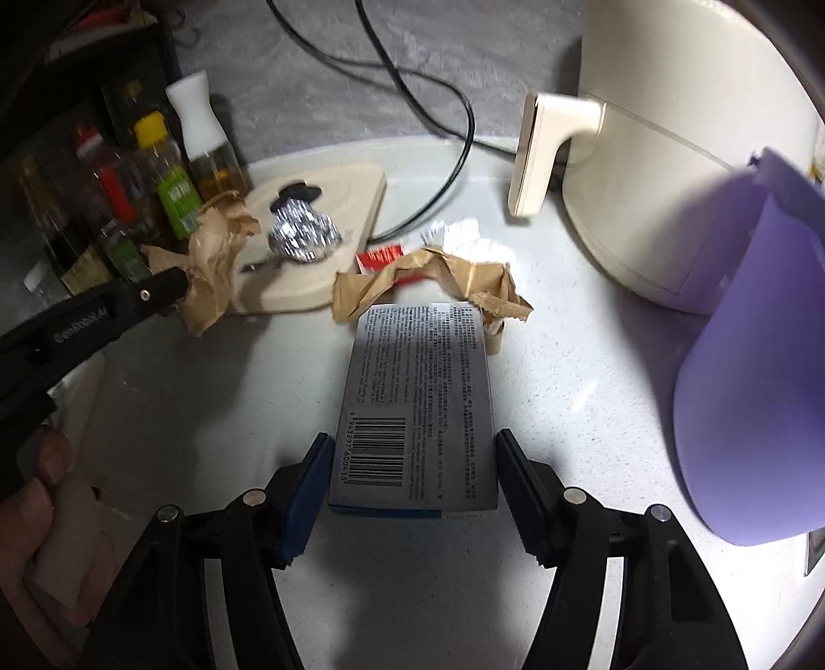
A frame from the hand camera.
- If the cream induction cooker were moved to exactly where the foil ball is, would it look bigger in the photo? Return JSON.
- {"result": "yes"}
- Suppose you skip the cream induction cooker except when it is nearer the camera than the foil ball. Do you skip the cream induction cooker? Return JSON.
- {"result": "yes"}
